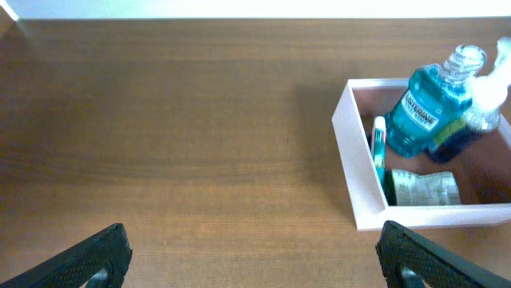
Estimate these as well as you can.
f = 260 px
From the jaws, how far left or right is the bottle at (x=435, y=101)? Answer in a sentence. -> To be in line with the bottle at (x=435, y=101), the fingertips should slide 22.3cm right.
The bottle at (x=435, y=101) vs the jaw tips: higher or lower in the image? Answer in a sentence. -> In the image, the bottle at (x=435, y=101) appears higher than the jaw tips.
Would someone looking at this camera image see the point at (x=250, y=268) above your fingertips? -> No.
